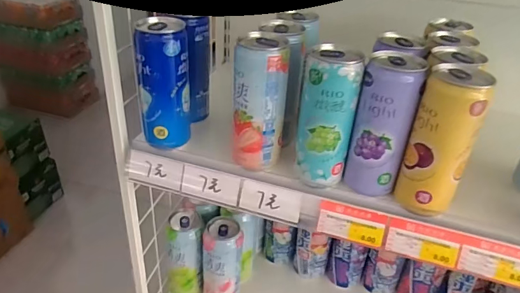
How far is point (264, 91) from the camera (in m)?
0.41
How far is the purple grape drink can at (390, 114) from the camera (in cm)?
41.0
